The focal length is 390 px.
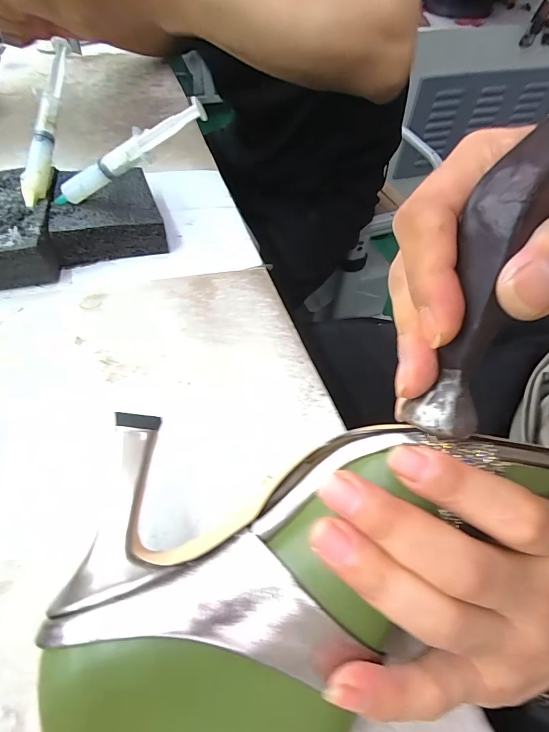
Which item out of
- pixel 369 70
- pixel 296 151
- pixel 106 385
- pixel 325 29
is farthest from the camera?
pixel 296 151

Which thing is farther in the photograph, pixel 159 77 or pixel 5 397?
pixel 159 77

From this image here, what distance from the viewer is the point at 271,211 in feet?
2.406

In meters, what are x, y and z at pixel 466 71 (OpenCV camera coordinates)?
(0.583, -0.890, 1.173)

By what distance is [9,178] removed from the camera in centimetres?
34.8

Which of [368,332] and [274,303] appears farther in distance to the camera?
[368,332]

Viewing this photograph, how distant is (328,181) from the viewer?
27.33 inches

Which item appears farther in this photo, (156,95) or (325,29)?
(156,95)

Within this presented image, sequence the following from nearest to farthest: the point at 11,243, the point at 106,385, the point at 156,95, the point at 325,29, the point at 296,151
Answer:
the point at 106,385 < the point at 11,243 < the point at 325,29 < the point at 156,95 < the point at 296,151

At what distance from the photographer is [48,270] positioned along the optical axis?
304 millimetres

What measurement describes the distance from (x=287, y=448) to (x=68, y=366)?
0.164 metres

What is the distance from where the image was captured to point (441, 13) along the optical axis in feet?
3.583

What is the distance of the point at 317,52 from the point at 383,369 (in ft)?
1.082

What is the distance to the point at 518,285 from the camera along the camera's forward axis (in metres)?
0.121

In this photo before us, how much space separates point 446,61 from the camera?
1.120 metres

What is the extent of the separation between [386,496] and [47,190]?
0.361 metres

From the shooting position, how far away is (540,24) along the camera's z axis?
3.678 feet

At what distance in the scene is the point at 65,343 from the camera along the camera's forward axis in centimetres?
28.1

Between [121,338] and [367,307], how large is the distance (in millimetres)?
946

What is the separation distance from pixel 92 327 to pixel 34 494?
12.3 centimetres

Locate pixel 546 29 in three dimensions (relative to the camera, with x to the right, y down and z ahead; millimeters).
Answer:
(799, -986, 1136)

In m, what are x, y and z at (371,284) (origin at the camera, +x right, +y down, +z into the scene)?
(0.265, -0.223, 1.059)

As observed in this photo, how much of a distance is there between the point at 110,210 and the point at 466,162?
0.918ft
